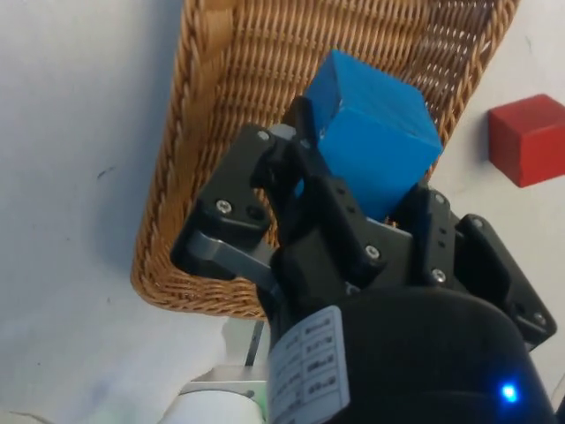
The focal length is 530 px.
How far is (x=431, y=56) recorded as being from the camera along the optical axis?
369 millimetres

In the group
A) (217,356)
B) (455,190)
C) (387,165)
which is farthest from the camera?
(217,356)

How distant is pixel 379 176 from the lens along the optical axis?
204 mm

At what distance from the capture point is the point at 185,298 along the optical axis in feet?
1.34

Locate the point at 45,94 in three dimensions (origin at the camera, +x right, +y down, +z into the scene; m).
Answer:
(-0.161, -0.086, 0.366)

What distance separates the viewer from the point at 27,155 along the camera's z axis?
38.7 cm

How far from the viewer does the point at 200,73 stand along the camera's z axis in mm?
321

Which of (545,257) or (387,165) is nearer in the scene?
(387,165)

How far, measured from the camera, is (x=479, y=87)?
1.390 ft

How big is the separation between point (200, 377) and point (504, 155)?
350 millimetres

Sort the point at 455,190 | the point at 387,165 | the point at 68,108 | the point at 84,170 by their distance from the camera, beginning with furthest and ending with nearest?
the point at 455,190, the point at 84,170, the point at 68,108, the point at 387,165

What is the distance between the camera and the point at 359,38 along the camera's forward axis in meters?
0.37

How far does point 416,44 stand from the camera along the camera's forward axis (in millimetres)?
377

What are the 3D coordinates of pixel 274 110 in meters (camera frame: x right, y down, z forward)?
(-0.007, -0.079, 0.384)

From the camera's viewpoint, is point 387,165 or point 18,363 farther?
point 18,363

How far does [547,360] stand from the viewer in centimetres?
64.2

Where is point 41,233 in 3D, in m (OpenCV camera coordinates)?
(-0.190, 0.010, 0.424)

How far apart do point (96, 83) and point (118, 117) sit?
0.03 meters

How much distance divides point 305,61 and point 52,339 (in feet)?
1.08

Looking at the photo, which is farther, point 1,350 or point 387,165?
point 1,350

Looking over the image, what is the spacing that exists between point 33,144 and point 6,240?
0.289ft

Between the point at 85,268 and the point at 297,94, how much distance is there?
0.748 feet

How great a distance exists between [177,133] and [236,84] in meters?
0.07
